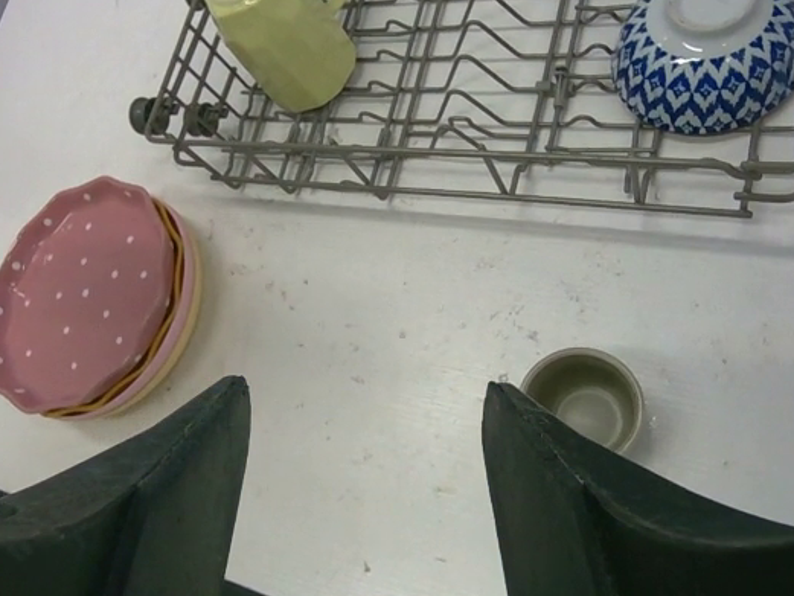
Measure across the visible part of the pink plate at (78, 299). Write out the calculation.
Actual size ≈ 19.5 cm
Opposite edges: (17, 408), (141, 189)
Size in the image = sqrt((141 - 17)^2 + (408 - 189)^2) = 252 px
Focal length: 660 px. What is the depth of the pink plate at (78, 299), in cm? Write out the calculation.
Distance = focal length * actual size / size in the image = 660 * 19.5 / 252 = 51.1 cm
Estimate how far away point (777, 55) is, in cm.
38.5
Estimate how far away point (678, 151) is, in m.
0.432
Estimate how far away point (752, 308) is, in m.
0.388
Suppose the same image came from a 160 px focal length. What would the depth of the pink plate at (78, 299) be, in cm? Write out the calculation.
Distance = focal length * actual size / size in the image = 160 * 19.5 / 252 = 12.4 cm
